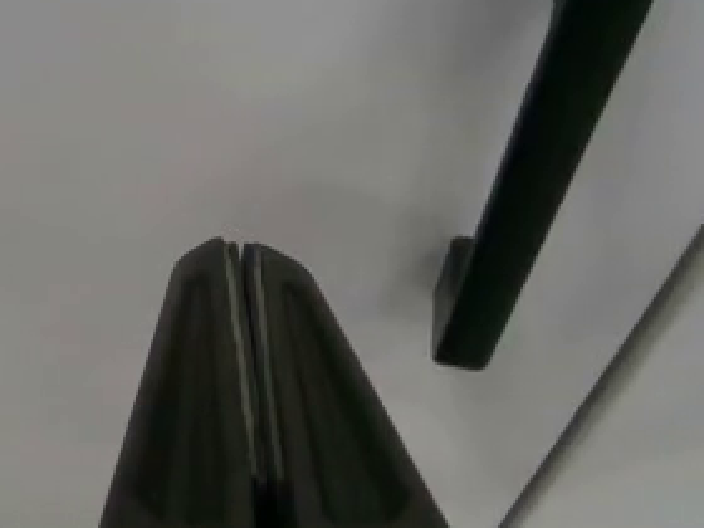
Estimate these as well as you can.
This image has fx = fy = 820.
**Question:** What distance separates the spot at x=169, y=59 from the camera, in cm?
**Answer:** Around 14.6 centimeters

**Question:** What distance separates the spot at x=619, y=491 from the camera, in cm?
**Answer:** Around 23.0 centimeters

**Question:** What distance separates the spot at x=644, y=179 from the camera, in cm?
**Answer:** Around 15.5 centimeters

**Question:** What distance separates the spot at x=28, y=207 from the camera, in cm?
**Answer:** Around 17.9 centimeters

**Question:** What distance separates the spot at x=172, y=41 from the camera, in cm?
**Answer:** Around 14.4 centimeters

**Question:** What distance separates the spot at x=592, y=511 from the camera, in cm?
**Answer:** Around 24.0 centimeters

